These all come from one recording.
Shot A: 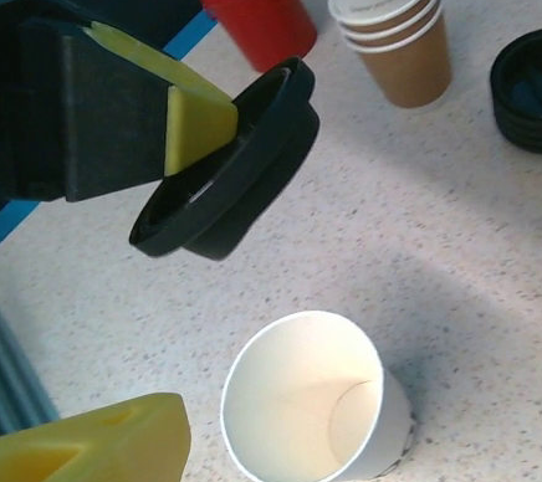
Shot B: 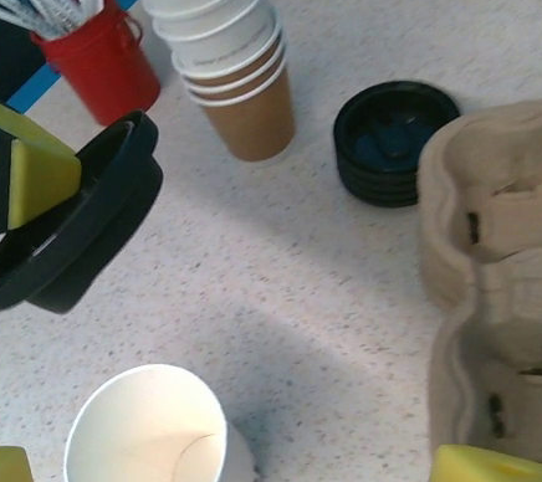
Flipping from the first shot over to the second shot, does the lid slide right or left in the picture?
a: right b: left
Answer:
b: left
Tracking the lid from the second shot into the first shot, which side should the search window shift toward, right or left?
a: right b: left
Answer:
a: right
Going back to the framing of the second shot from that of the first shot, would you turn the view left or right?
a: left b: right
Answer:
b: right
